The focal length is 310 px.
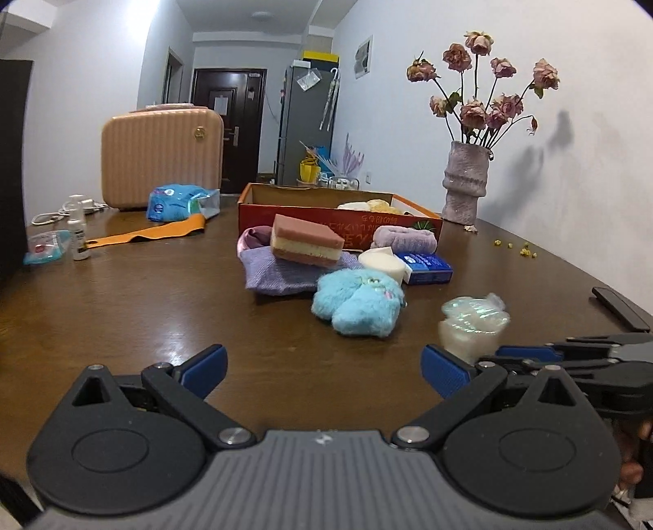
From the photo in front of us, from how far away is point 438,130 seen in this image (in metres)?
1.267

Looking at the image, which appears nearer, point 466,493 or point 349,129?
point 466,493

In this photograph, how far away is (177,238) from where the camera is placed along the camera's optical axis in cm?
46.6

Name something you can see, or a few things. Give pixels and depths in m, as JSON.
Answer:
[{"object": "blue bag", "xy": [179, 201], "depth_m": 0.534}, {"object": "orange strip", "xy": [150, 234], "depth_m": 0.461}, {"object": "small bottle", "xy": [78, 234], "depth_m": 0.332}, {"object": "beige suitcase", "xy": [163, 154], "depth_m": 0.581}]

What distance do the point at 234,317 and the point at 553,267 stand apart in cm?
67.5

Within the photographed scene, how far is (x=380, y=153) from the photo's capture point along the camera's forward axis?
1933 millimetres

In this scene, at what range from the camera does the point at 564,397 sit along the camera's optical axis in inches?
2.64

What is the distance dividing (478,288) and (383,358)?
23.9 cm

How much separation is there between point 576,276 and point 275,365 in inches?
27.01

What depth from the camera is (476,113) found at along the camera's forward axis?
1.887 ft

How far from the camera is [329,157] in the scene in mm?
3094

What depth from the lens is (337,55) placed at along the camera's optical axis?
2804 mm

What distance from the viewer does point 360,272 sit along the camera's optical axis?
0.314 m

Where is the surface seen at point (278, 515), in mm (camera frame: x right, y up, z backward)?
(-8, -39, -37)

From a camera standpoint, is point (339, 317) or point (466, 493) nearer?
point (466, 493)

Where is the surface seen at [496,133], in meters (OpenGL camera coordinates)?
(0.483, 0.393, -0.701)

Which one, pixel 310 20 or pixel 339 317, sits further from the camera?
pixel 310 20

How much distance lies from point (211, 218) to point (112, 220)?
9.19 inches
